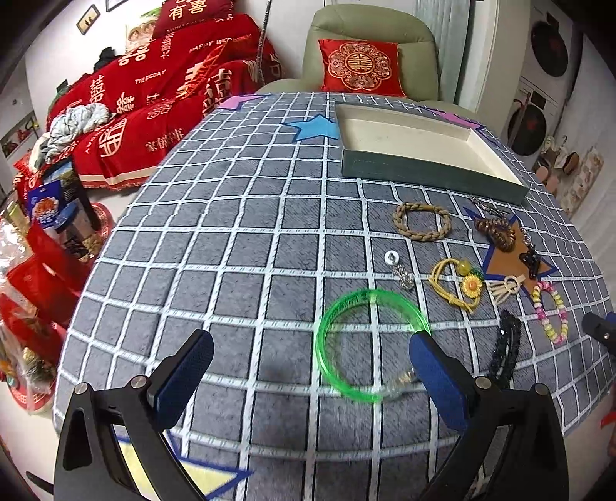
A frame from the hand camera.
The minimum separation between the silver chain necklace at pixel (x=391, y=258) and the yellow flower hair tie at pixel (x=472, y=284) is 1.3 centimeters.
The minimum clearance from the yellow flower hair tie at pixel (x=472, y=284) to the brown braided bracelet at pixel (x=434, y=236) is 2.4 centimeters.
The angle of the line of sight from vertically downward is 39 degrees.
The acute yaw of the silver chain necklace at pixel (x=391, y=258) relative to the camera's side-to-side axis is 65 degrees.
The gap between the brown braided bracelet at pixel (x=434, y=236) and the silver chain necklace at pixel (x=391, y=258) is 2.7 centimeters.
